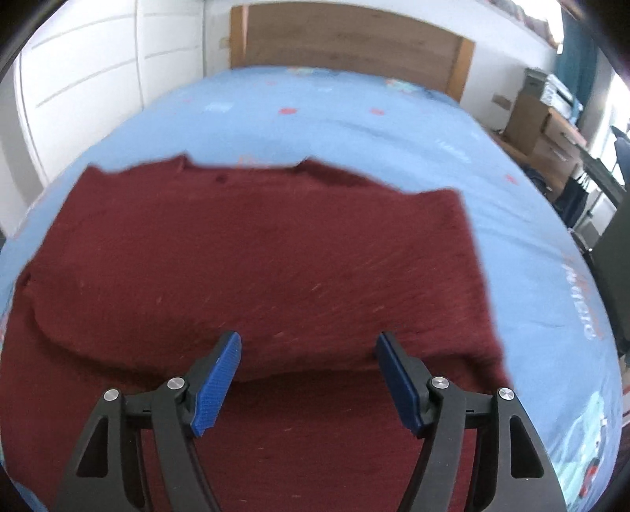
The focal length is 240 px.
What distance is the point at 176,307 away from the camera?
0.131 meters

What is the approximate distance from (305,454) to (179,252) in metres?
0.153

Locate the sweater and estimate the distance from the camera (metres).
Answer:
(256, 256), 0.152 metres

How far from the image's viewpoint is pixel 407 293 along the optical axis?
0.452 ft

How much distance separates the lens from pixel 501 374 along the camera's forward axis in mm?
125

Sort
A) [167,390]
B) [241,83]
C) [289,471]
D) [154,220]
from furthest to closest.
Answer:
1. [241,83]
2. [154,220]
3. [289,471]
4. [167,390]

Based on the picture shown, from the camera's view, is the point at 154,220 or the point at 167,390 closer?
the point at 167,390

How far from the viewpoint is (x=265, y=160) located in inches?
11.75

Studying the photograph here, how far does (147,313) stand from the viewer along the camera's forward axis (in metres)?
0.128

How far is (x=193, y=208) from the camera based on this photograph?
17.8 cm

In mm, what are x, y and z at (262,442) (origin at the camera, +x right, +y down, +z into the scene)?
(-27, 98, 112)

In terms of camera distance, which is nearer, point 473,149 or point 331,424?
point 331,424

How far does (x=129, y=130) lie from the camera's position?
417 millimetres

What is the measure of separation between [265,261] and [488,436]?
146 millimetres

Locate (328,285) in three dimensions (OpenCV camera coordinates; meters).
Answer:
(0.011, 0.009, 0.142)

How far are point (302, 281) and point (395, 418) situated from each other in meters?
0.103

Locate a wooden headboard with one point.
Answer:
(347, 43)

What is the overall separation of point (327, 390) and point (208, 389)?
0.080 m

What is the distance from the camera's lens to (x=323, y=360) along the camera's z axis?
12.0 centimetres
